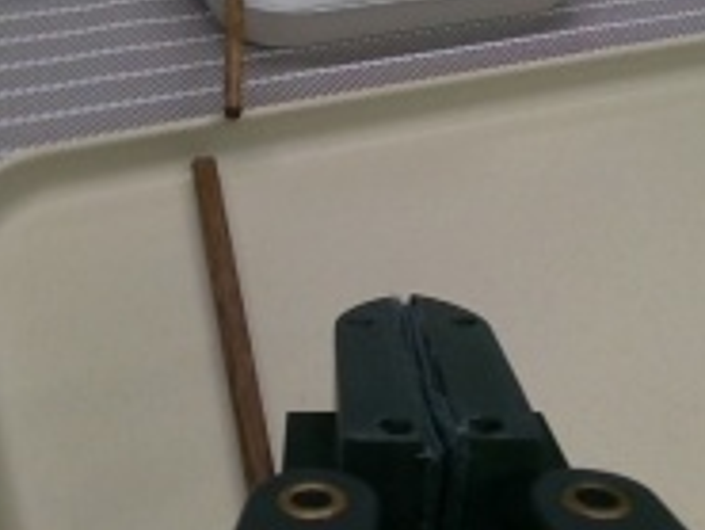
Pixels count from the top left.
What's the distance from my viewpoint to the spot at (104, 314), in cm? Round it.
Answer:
19 cm
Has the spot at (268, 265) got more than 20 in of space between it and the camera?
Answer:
nope
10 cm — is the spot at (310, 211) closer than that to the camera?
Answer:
nope
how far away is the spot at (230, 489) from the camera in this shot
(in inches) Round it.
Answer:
7 in
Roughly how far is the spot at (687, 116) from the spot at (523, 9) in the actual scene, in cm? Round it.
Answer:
7 cm
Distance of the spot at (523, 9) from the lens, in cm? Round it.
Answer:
30 cm
